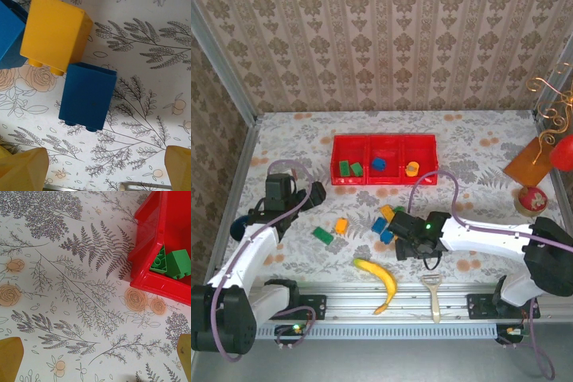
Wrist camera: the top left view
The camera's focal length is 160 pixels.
[request] Alignment to the orange lego near column 54, row 36, two components please: lateral and vertical. Report lengths in cm.
[reply] Go 3.1 cm to the left and 6.5 cm up.
[request] Determine how far the end effector tips are from the blue lego near column 88, row 99. Report lengths in cm.
[reply] About 3.6 cm straight-line.
[request] how far in front of the tool tip is the orange lego near column 54, row 36, along the approach
Report lengths in cm.
[reply] Looks like 3.0 cm.
